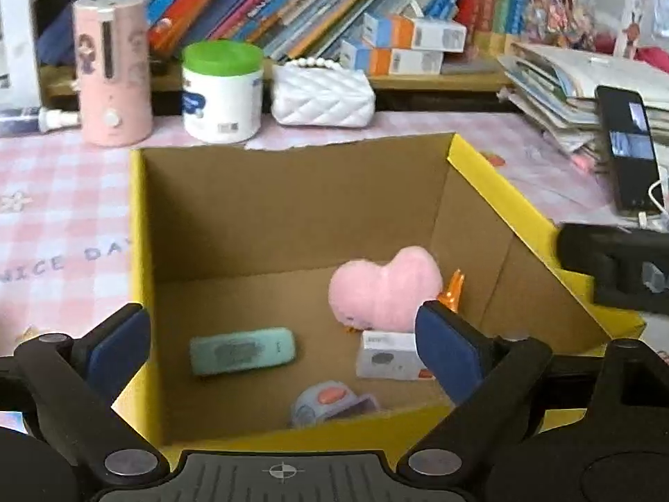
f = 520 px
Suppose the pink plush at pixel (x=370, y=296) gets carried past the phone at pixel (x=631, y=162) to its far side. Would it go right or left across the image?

right

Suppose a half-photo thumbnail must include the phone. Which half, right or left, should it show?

right

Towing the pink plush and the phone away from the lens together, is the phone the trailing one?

no

